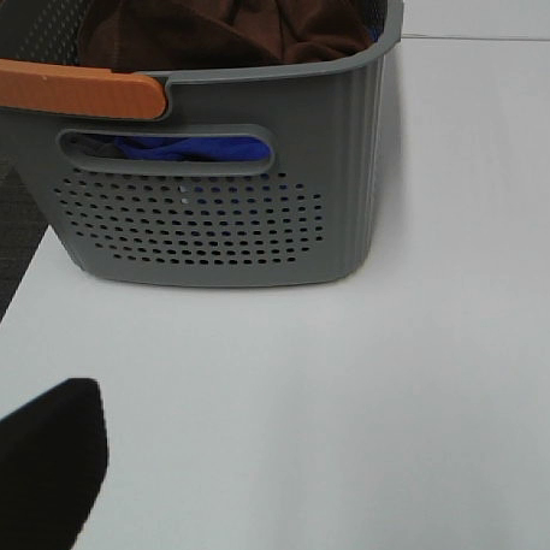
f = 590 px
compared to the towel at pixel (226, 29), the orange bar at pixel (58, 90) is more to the left in this shot.
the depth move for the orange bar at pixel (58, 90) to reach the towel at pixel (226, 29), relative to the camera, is farther
